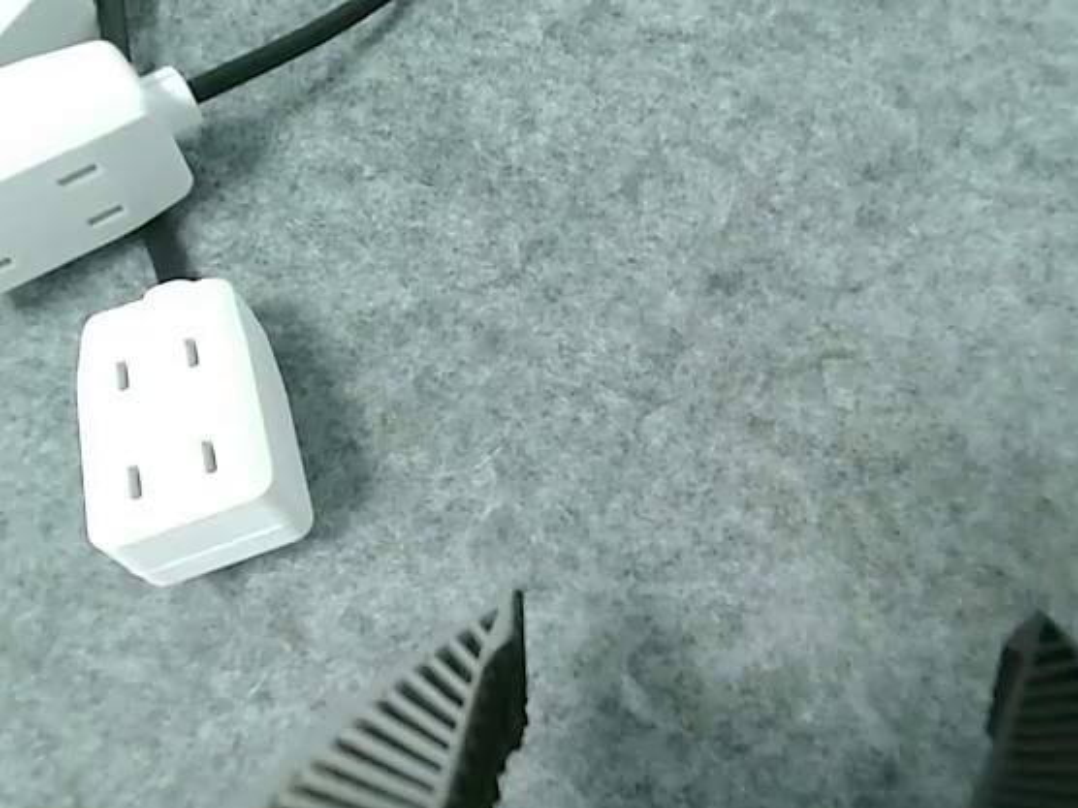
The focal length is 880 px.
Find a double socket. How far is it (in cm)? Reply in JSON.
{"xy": [189, 431], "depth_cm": 14.2}
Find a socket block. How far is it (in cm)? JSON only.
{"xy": [68, 155], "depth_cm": 15.1}
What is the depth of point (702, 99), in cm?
17.6
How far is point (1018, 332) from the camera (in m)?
0.162
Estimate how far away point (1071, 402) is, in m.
0.160
